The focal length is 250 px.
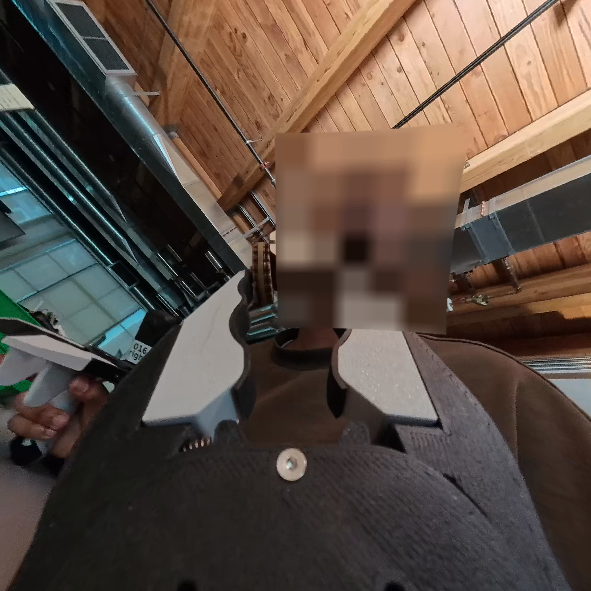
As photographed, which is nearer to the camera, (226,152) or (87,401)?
(87,401)

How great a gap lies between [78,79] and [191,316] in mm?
3943

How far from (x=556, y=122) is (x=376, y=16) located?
1263mm

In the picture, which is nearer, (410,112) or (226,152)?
(410,112)

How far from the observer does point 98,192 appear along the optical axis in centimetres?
426.9

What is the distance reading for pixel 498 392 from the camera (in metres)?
0.24

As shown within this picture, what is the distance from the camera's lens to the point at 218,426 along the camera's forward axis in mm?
62

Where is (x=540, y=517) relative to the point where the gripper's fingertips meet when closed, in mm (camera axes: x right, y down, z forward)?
(170, 169, 20)

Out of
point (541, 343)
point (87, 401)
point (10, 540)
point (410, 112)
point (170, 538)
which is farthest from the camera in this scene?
point (541, 343)

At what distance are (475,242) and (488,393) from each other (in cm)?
174.9

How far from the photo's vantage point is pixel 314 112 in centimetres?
226.1

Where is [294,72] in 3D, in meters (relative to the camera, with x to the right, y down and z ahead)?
(-0.013, -2.048, 2.274)

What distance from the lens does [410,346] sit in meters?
0.08

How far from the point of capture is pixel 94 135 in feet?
12.73

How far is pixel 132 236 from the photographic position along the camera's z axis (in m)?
4.54

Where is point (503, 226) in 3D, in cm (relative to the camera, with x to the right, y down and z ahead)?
(125.4, -41.9, 149.5)

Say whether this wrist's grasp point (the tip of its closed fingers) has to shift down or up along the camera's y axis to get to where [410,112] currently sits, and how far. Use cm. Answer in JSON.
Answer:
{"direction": "up", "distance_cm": 148.1}

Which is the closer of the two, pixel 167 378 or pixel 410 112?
pixel 167 378

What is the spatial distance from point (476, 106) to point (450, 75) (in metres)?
0.30

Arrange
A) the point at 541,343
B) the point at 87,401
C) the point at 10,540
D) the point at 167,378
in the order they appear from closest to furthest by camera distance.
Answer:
the point at 167,378
the point at 10,540
the point at 87,401
the point at 541,343

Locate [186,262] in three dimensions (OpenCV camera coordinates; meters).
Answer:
(-2.058, -0.622, 4.664)

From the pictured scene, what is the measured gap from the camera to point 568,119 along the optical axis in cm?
140.6

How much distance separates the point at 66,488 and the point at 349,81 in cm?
282.0

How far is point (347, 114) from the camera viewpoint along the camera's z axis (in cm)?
226.0

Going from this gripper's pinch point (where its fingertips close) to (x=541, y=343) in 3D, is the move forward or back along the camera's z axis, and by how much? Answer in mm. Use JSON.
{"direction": "forward", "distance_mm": 2312}

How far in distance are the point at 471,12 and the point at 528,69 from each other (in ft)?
1.69

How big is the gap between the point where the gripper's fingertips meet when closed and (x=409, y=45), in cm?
258.8
